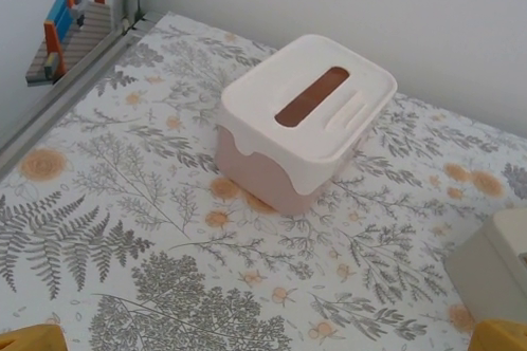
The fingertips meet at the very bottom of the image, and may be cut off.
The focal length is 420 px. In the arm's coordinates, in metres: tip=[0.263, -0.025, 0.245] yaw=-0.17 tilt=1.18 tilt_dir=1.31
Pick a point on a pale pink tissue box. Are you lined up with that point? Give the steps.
Pale pink tissue box: pixel (295, 135)
Where the gripper would land if it went straight down: below the picture
Gap right in the picture ≈ 0.060 m
Gap up in the picture ≈ 0.247 m
Picture right, in the arm's axes = (cos(yaw), sin(yaw)) = (cos(-0.17), sin(-0.17)) = (0.986, -0.169)
Picture up, in the arm's axes = (-sin(yaw), cos(yaw)) = (0.169, 0.986)
Move = gap right × picture right + gap up × picture up = 0.060 × (0.986, -0.169) + 0.247 × (0.169, 0.986) = (0.101, 0.233) m
Goal = tip + move = (0.263, -0.025) + (0.101, 0.233) = (0.364, 0.208) m
Distance to move = √(0.101² + 0.233²) = 0.254 m
Lined up (within 0.02 m)? 0.254 ≥ 0.02, so no
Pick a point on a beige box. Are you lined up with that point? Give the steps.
Beige box: pixel (518, 273)
Where the gripper would land if it went straight down: below the picture
Gap right in the picture ≈ 0.246 m
Gap up in the picture ≈ 0.137 m
Picture right, in the arm's axes = (cos(yaw), sin(yaw)) = (cos(-0.17), sin(-0.17)) = (0.986, -0.169)
Picture up, in the arm's axes = (-sin(yaw), cos(yaw)) = (0.169, 0.986)
Move = gap right × picture right + gap up × picture up = 0.246 × (0.986, -0.169) + 0.137 × (0.169, 0.986) = (0.266, 0.094) m
Goal = tip + move = (0.263, -0.025) + (0.266, 0.094) = (0.529, 0.069) m
Distance to move = √(0.266² + 0.094²) = 0.282 m
Lined up (within 0.02 m)? 0.282 ≥ 0.02, so no
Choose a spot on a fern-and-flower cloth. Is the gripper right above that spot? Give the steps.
Fern-and-flower cloth: pixel (168, 252)
Where the gripper would land if it went straight down: below the picture
Gap right in the picture ≈ -0.037 m
Gap up in the picture ≈ 0.168 m
Picture right, in the arm's axes = (cos(yaw), sin(yaw)) = (cos(-0.17), sin(-0.17)) = (0.986, -0.169)
Picture up, in the arm's axes = (-sin(yaw), cos(yaw)) = (0.169, 0.986)
Move = gap right × picture right + gap up × picture up = -0.037 × (0.986, -0.169) + 0.168 × (0.169, 0.986) = (-0.008, 0.172) m
Goal = tip + move = (0.263, -0.025) + (-0.008, 0.172) = (0.255, 0.147) m
Distance to move = √((-0.008)² + 0.172²) = 0.172 m
Lined up (within 0.02 m)? 0.172 ≥ 0.02, so no
